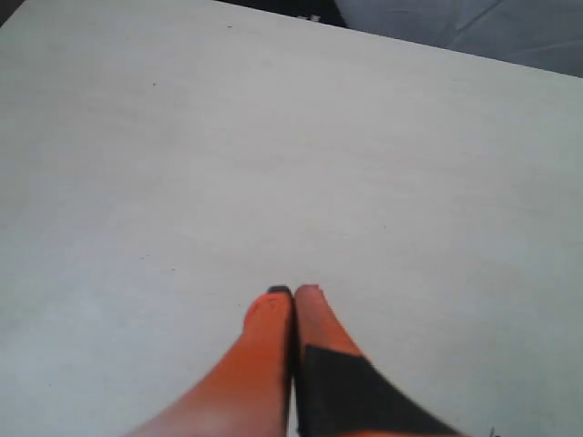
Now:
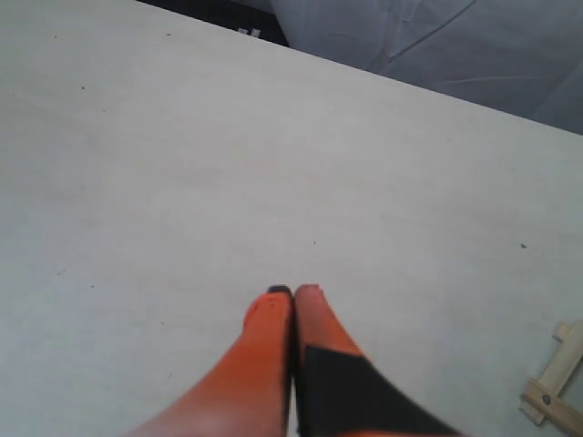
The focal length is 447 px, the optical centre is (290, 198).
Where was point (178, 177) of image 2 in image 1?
[244, 165]
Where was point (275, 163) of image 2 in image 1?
[339, 147]
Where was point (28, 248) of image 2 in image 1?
[114, 237]
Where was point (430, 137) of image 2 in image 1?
[504, 111]
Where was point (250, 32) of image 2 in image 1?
[309, 18]
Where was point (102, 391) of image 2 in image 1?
[184, 367]
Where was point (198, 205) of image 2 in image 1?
[264, 191]
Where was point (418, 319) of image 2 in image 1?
[496, 302]
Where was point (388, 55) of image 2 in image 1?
[455, 27]
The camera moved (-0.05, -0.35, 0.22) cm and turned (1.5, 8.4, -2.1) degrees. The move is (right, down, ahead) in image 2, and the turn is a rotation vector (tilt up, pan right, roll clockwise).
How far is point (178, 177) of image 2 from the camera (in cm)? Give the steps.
Same point in image 1: (244, 165)
Lens distortion: small
Corrected for the turn = (244, 165) rotated by (-1.5, -8.4, 2.1) degrees = (177, 173)
Disparity in y = 173 - 177 = -4 px, too small to triangulate
Estimated depth: about 43.7 cm
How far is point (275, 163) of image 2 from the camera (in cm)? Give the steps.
Same point in image 1: (339, 147)
Lens distortion: small
Corrected for the turn = (339, 147) rotated by (-1.5, -8.4, 2.1) degrees = (275, 160)
Disparity in y = 160 - 163 = -3 px, too small to triangulate
Estimated depth: about 46.8 cm
